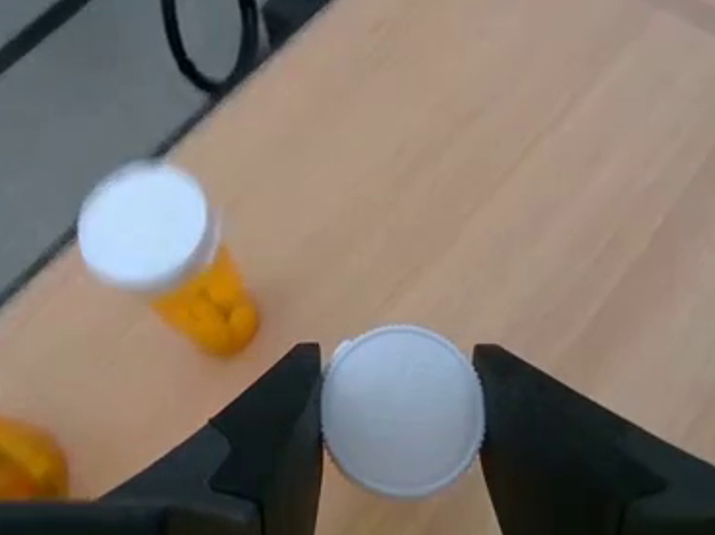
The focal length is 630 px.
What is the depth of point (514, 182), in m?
0.18
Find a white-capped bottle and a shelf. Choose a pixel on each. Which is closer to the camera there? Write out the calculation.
White-capped bottle: pixel (400, 408), depth: about 9.2 cm
Shelf: pixel (625, 168), depth: about 18.1 cm
Comparison: 9.2 < 18.1
Answer: white-capped bottle
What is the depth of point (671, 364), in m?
0.16
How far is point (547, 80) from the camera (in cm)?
19.5
